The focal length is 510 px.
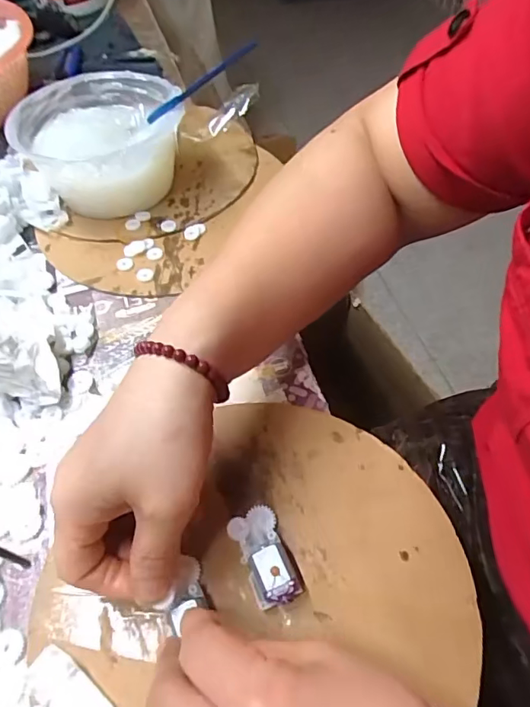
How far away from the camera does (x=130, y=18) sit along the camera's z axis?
74.3cm

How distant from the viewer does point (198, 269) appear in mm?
417

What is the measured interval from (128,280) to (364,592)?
286 mm

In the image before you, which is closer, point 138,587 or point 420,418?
point 138,587

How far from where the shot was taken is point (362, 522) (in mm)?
288

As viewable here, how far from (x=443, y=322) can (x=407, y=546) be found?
1.087m

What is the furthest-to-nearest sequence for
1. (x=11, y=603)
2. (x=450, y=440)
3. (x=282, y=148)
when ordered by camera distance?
(x=282, y=148)
(x=450, y=440)
(x=11, y=603)

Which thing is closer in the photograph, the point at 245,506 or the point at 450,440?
the point at 245,506

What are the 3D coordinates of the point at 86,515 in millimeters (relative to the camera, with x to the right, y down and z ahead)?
(-80, 73, 227)

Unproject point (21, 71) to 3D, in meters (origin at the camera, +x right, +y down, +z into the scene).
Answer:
(-0.267, -0.309, 0.561)

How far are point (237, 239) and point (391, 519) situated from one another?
179mm

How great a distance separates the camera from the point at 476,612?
0.843 ft

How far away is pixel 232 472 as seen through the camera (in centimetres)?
30.7

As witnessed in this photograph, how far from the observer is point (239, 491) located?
30.0 cm

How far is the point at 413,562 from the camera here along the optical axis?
273 mm

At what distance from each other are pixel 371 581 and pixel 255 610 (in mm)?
63

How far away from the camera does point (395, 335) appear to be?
1.222 metres

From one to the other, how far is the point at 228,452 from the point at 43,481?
0.117 m

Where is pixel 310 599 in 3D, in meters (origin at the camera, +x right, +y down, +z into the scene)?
(0.024, 0.130, 0.266)

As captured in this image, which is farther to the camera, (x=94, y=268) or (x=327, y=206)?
(x=94, y=268)

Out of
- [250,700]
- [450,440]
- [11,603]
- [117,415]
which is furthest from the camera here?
[450,440]

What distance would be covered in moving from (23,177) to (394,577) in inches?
17.33

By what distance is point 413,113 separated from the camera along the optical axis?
0.874 feet
